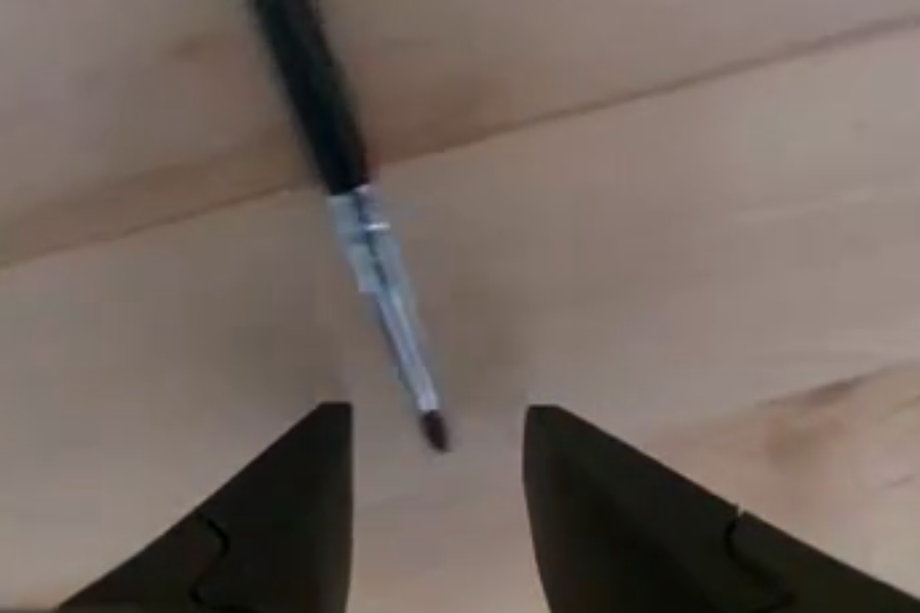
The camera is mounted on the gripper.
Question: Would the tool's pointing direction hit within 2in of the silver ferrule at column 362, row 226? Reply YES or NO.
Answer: YES

